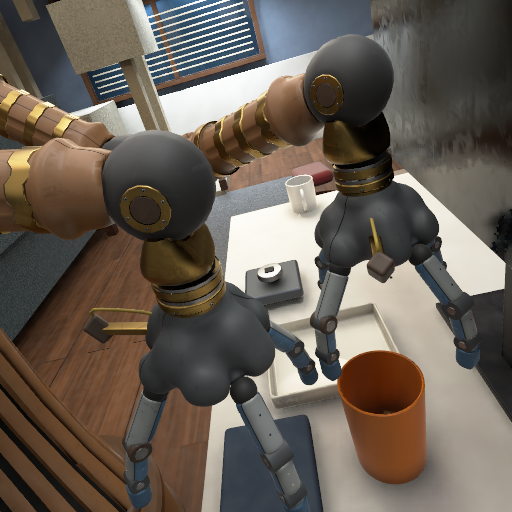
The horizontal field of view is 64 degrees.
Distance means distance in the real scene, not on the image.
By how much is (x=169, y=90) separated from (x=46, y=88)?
133.7 centimetres

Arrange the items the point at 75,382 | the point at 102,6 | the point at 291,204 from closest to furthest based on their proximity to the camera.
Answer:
the point at 291,204
the point at 75,382
the point at 102,6

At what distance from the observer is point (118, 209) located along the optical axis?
0.271 metres

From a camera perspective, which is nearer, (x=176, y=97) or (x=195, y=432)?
(x=195, y=432)

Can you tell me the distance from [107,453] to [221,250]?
70.02 inches

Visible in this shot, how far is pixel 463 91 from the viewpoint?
17.18 inches

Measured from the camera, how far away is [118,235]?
363.6cm

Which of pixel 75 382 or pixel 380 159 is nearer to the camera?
pixel 380 159

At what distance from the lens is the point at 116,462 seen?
1115mm

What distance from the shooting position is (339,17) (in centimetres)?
413.2

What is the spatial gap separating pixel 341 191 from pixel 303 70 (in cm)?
431.1

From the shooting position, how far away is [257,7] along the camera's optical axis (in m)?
4.081

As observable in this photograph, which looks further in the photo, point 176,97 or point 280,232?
point 176,97

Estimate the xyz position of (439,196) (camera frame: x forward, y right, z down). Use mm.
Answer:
(580, 262, -85)

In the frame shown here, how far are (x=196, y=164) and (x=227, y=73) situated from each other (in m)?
4.528

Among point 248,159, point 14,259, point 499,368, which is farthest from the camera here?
point 14,259

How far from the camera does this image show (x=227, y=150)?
1.604 ft

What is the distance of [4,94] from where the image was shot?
0.615 meters

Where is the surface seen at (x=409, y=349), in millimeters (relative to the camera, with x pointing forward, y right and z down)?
(693, 262, 160)

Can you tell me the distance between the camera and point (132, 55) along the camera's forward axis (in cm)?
325.0

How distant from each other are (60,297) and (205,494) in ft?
8.740

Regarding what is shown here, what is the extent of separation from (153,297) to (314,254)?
172.1 centimetres

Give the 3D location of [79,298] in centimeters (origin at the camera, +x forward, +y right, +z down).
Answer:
(279.3, -121.5, 29.2)
